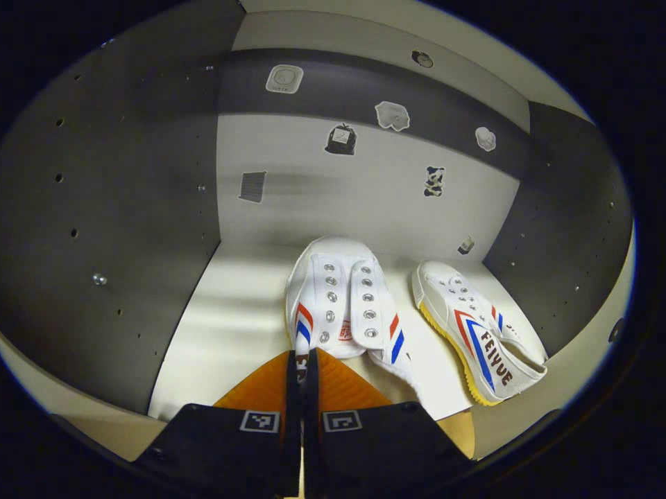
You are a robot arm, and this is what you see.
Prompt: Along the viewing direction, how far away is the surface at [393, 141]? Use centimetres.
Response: 25.3 centimetres

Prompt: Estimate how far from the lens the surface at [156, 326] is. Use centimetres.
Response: 12.6 centimetres

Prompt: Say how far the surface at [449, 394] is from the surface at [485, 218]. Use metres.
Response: 0.338 metres

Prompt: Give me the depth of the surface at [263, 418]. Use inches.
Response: 2.2 inches

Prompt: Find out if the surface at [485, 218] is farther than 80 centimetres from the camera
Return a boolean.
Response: false

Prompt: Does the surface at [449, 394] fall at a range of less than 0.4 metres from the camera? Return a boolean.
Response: true

